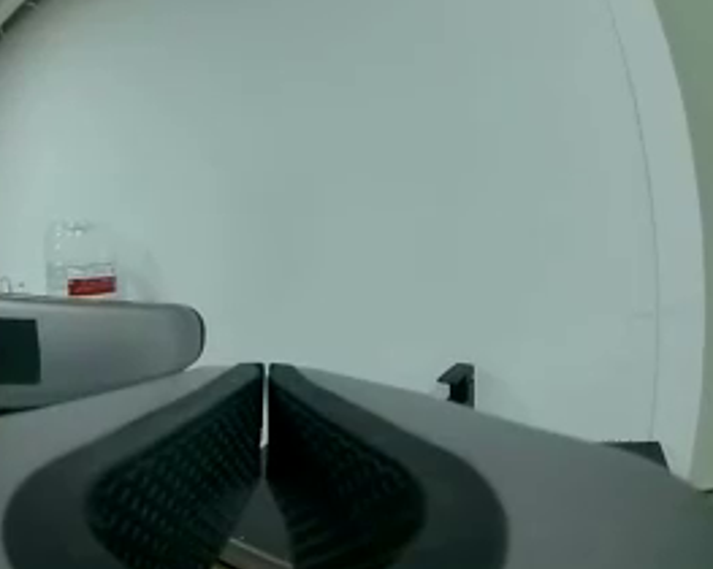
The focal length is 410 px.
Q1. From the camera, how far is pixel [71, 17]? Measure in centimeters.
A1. It's 142.1cm away.

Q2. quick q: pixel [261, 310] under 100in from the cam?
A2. Yes.

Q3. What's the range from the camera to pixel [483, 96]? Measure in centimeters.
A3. Close to 80.7cm.

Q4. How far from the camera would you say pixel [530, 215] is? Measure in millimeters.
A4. It's about 822mm away.

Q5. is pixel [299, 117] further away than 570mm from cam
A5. Yes.

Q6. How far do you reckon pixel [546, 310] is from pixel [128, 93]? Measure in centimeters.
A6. 153.7cm or so.

